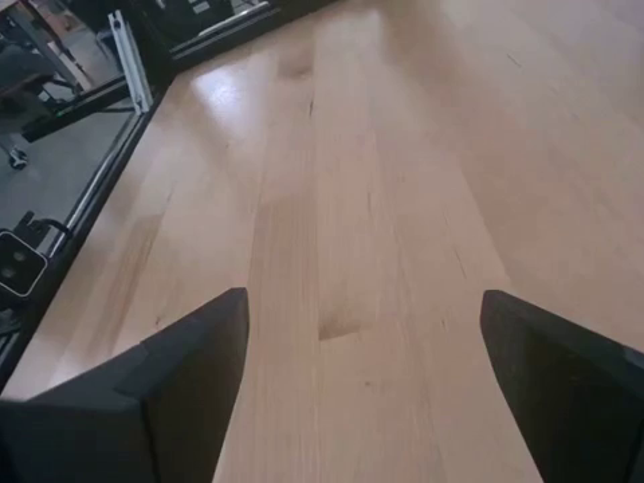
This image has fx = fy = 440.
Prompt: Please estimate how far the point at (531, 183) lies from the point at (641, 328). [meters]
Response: That's roughly 0.103 m.

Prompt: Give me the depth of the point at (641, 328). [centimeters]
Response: I'd say 15.7 cm.

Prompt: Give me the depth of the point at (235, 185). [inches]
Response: Its depth is about 14.3 in.

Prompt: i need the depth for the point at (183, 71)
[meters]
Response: Around 0.687 m.

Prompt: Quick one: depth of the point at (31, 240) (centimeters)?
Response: 37.4 cm, roughly.

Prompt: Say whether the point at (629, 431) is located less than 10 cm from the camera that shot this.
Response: Yes

